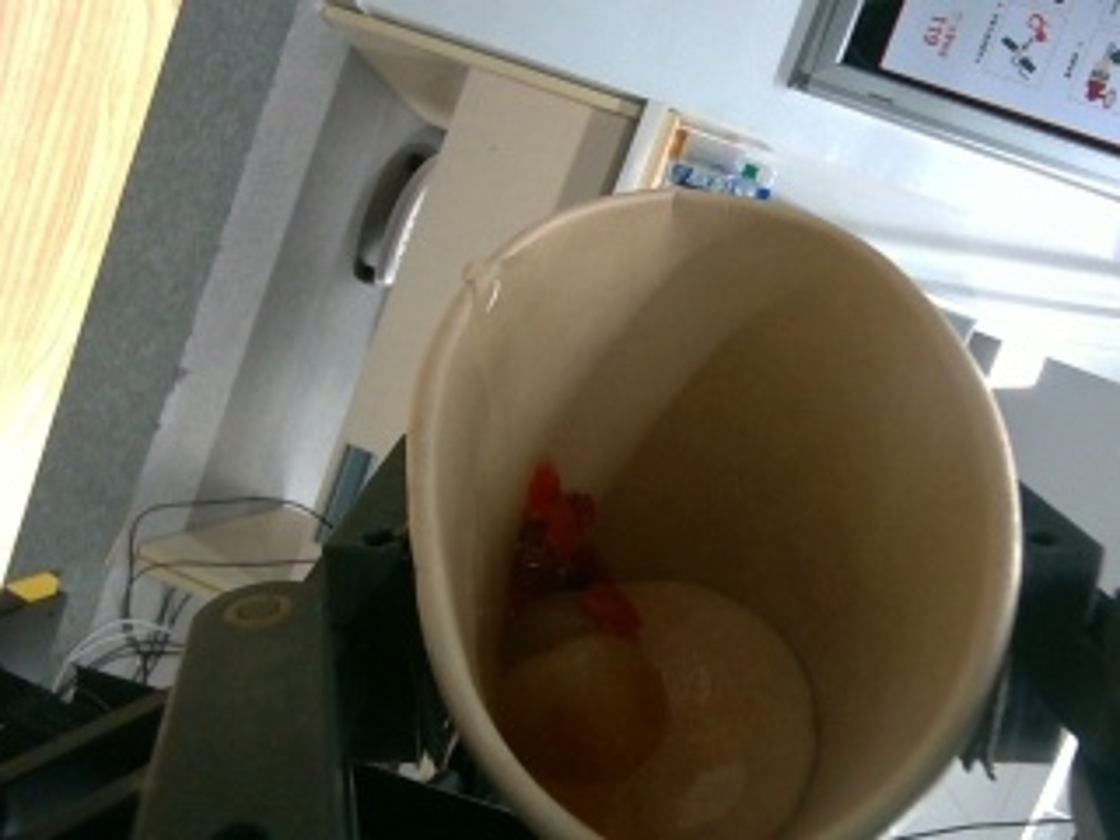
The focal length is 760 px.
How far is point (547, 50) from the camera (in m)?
1.402
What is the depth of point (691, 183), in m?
1.551
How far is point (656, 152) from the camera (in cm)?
140.1
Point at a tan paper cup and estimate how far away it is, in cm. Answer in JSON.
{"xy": [687, 344], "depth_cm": 11.4}
